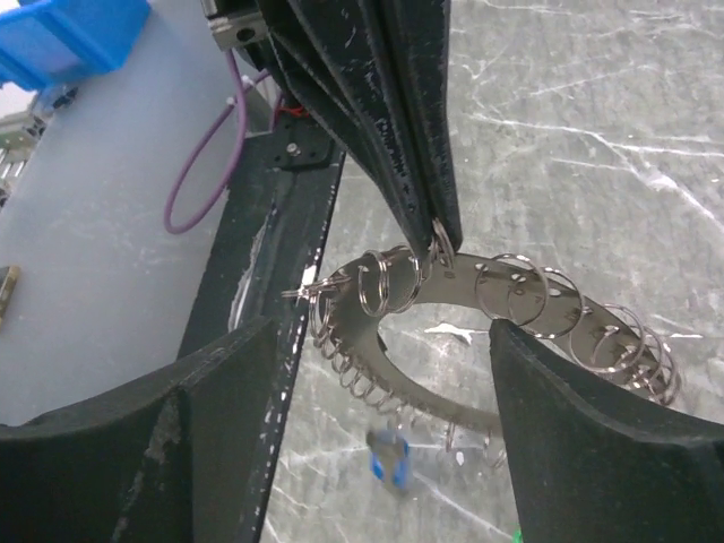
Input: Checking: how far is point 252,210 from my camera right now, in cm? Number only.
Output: 47.7
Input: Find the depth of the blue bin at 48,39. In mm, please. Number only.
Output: 672
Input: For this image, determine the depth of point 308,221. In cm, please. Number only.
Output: 44.7
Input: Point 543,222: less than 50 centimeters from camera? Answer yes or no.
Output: yes
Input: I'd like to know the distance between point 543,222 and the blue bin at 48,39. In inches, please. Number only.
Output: 27.1
